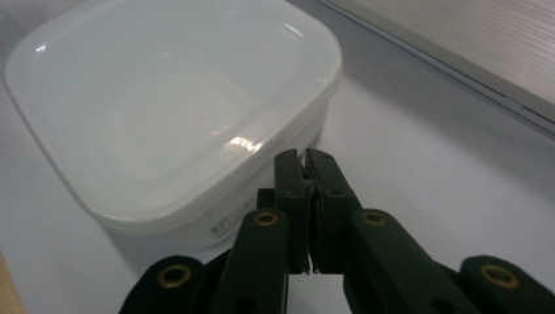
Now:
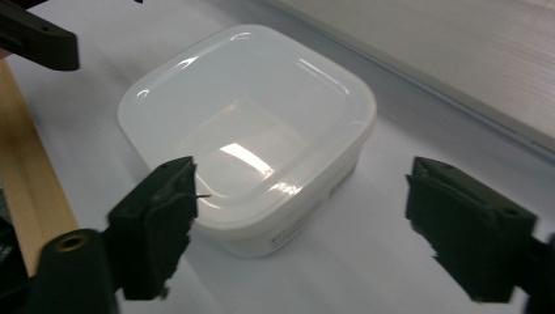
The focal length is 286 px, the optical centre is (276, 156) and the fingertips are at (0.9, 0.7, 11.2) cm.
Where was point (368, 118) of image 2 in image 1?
[331, 73]
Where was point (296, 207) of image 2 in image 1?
[237, 186]
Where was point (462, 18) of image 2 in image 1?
out of view
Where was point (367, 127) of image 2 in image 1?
[329, 84]
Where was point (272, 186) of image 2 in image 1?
[209, 157]
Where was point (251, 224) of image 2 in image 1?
[169, 213]
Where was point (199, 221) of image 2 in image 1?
[99, 212]
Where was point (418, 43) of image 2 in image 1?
out of view
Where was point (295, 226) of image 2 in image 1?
[242, 211]
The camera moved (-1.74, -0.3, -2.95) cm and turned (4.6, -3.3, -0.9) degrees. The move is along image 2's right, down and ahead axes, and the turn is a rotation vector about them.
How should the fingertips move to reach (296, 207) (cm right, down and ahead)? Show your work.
Same point in image 1: (237, 186)
Lens distortion: small
With the camera's turn undone = (237, 186) rotated by (-4.6, 3.3, 0.9) degrees = (253, 209)
Disparity in x = 253 − 296 = -43 px
Pixels from centre = 253 − 276 = -23 px
Depth = (focal length × move right − pixels from centre × move ahead) / disparity = (286 × (-1.74) − (-23) × (-2.95)) / (-43) = (-497.64 − 67.85) / (-43) = -565.49 / (-43) = 13.2 cm
Right of the camera = (x − centre x) × depth / focal length = (296 − 276) × 13.2 / 286 = 0.9 cm
Down from the camera = (y − centre y) × depth / focal length = (207 − 156) × 13.2 / 286 = 2.4 cm
From the fingertips = (right, down, depth) − fingertips = (0.9, 2.4, 13.2) − (0.9, 0.7, 11.2) = (0.0, 1.7, 2.0) cm
Between the fingers? no
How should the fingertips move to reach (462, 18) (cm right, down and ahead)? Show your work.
Same point in image 1: out of view, so can't triangulate
Estimated depth ≈ 24.7 cm
Right of the camera ≈ 16.3 cm
Down from the camera ≈ -12.1 cm
From the fingertips = (right, down, depth) − fingertips = (16.3, -12.1, 24.7) − (0.9, 0.7, 11.2) = (15.4, -12.8, 13.5) cm
Between the fingers? no
